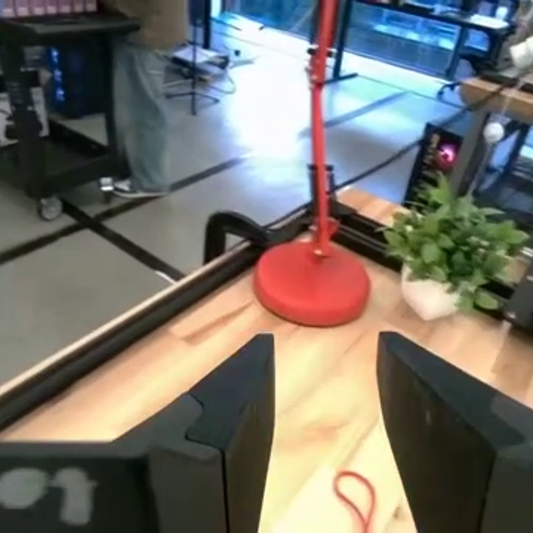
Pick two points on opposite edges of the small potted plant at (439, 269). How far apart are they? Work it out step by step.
True size ≈ 15.1 cm
Endpoints: (414, 312), (478, 206)
Apparent size = sqrt((478 - 414)^2 + (312 - 206)^2) = 124 px
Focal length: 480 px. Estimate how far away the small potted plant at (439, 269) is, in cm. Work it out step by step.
Depth = focal length * true size / apparent size = 480 * 15.1 / 124 = 58.5 cm
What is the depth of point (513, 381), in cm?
53.5
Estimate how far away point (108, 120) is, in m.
2.23
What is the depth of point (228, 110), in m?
3.76
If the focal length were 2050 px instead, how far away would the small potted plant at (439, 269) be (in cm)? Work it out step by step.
Depth = focal length * true size / apparent size = 2050 * 15.1 / 124 = 249.6 cm
